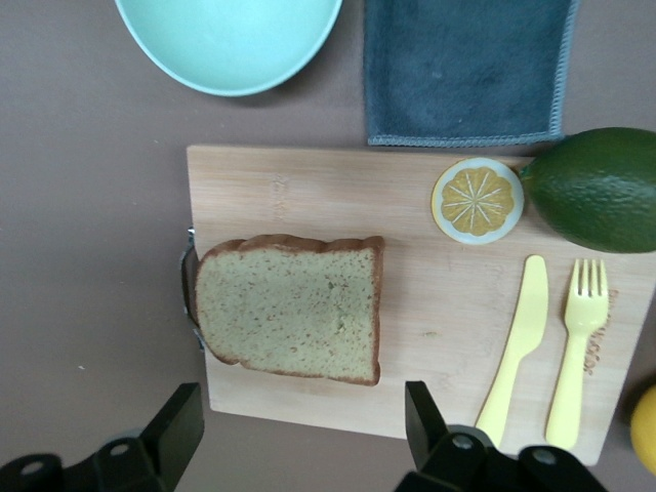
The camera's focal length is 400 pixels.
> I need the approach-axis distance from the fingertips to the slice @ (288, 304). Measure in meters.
About 0.133m.
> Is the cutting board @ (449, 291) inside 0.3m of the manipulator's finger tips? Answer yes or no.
Yes
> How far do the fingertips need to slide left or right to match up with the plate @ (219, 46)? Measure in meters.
Estimate: 0.059m left.
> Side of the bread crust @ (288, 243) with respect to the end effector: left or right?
Should be left.
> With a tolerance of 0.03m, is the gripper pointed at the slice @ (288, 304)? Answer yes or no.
Yes
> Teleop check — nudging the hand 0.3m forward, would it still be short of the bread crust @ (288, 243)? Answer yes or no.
No
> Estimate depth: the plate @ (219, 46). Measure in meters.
About 0.253m from the camera.
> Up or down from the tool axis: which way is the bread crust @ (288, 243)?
Move up.
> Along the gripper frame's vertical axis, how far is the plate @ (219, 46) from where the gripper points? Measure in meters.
Approximately 0.177m up.
